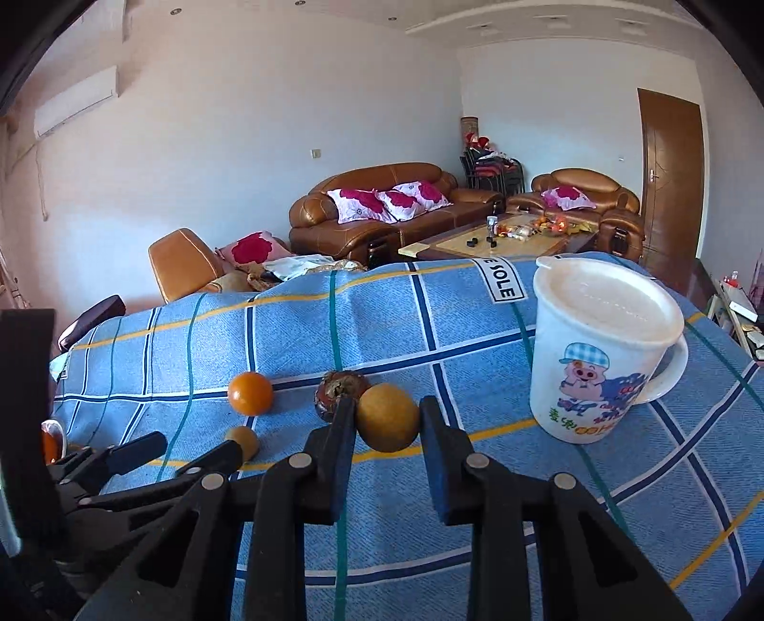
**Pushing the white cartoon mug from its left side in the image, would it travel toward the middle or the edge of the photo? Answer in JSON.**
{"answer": "the edge"}

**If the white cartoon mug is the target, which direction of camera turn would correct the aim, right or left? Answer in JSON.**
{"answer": "right"}

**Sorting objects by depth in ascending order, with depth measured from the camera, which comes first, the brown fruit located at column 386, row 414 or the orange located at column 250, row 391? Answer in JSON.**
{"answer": "the brown fruit"}

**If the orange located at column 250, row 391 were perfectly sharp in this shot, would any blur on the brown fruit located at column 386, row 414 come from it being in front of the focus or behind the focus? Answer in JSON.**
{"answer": "in front of the focus"}

